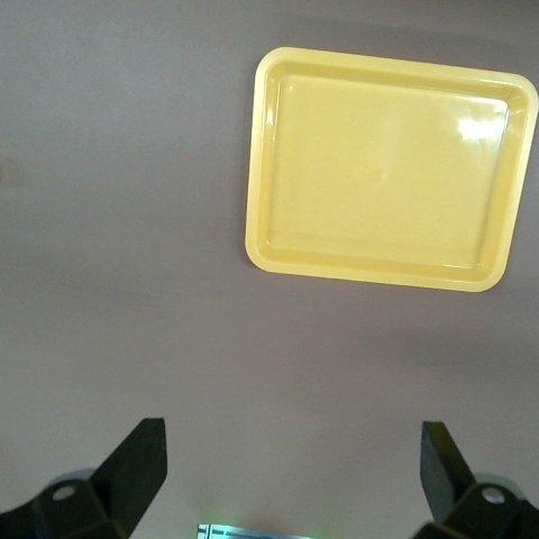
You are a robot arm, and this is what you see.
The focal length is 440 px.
Input: remaining TCP advance to the yellow tray at column 389, row 163? A rough figure will do. Tell me briefly.
Output: 405 mm in the pointing direction.
Input: Say whether the yellow tray at column 389, row 163 is left of the gripper. (Y/N)
Output: N.
Input: From the camera's perspective on the wrist, up or down to point at the yellow tray at column 389, row 163? Tell me briefly.
Output: Move up in the image.
